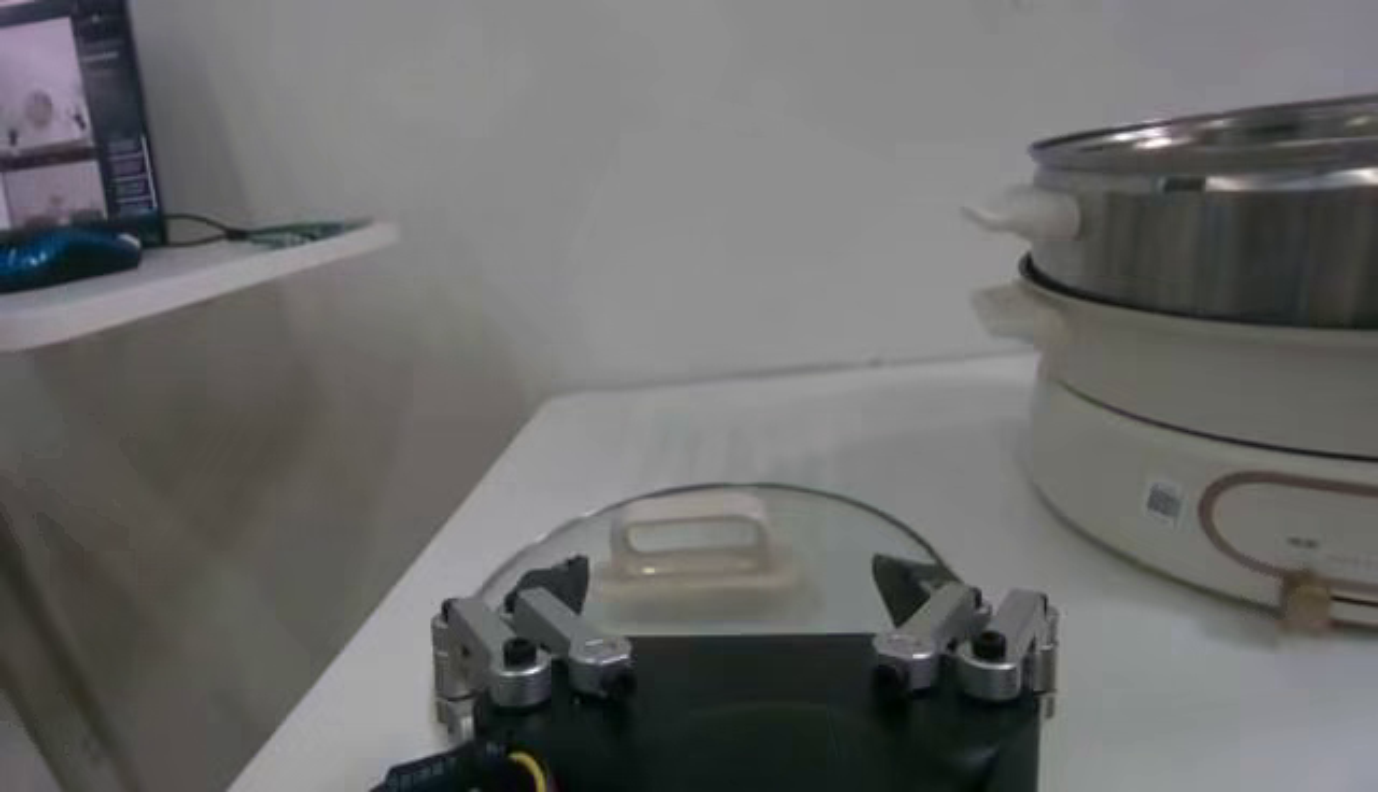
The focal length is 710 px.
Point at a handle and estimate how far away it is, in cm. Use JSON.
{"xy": [1036, 214], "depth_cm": 37.4}
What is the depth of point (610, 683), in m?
0.156
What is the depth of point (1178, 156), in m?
0.303
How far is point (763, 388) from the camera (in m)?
0.725
